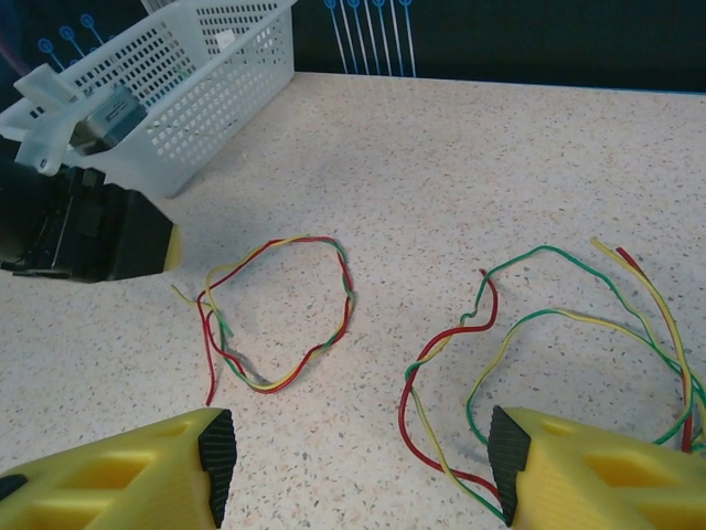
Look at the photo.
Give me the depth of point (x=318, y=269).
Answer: 37.6 centimeters
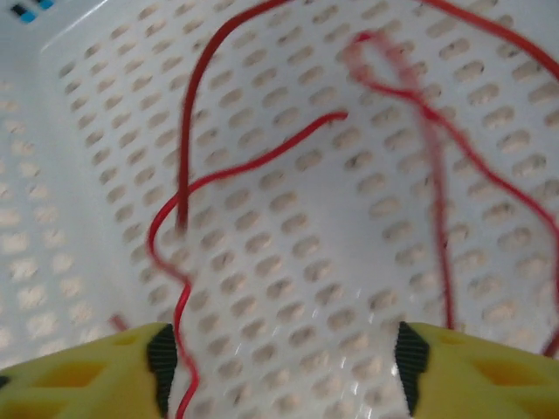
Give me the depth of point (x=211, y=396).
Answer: 13.1 centimeters
